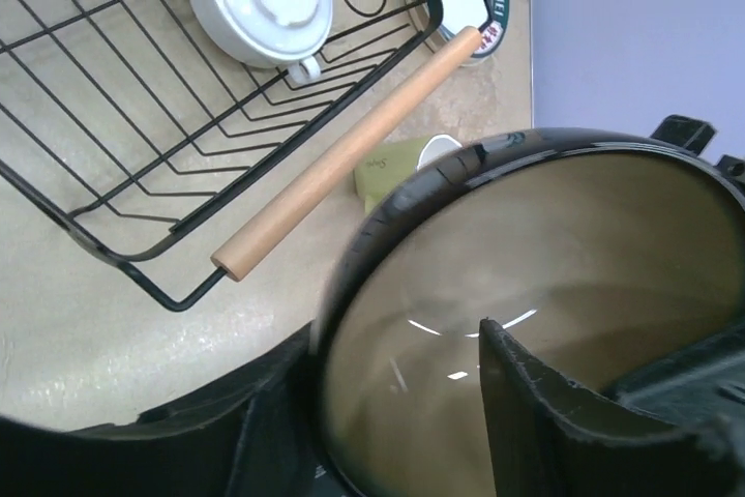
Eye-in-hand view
After a quarter turn clockwise of the image, which of the yellow-green mug or the white cup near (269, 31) lies closer to the right edge? The white cup.
From the camera's view, which way should the gripper move to get away from the white cup: right or left? Right.
Trimming the picture from its right side, which would disappear sooner: the white cup or the yellow-green mug? The yellow-green mug.
With pixel rows counted downward from the top edge, which has the smaller row number, the yellow-green mug or the white cup? The white cup.
